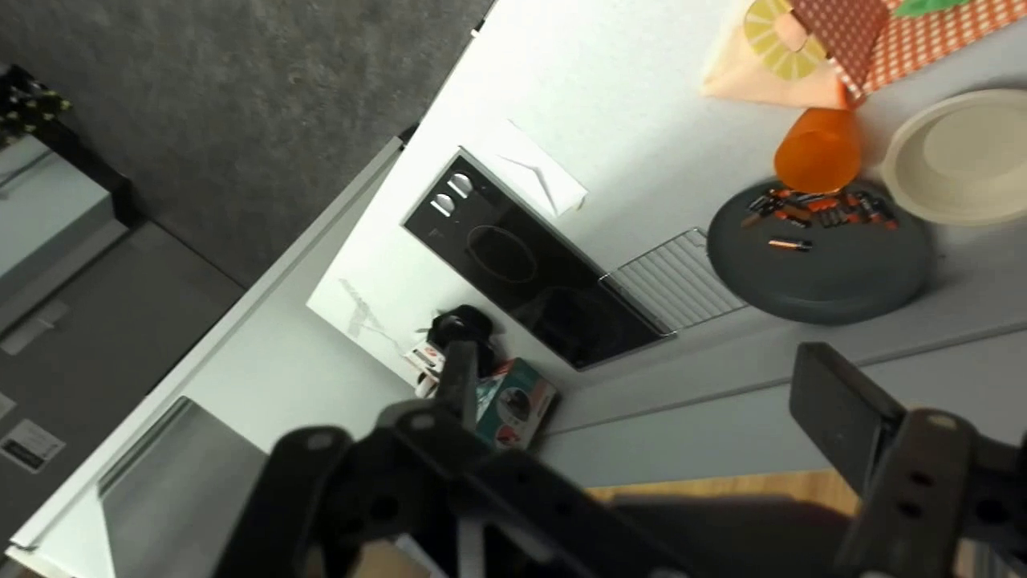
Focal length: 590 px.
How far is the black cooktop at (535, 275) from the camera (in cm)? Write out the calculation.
Real size ≈ 48.8 cm
Endpoints: (433, 187), (624, 353)
Size in pixels = √((624 - 433)² + (353 - 187)²) = 253 px
Distance = focal length · real size / size in pixels = 590 · 48.8 / 253 = 113.8 cm
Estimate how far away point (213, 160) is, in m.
3.196
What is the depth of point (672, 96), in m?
0.712
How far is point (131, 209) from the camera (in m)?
4.185
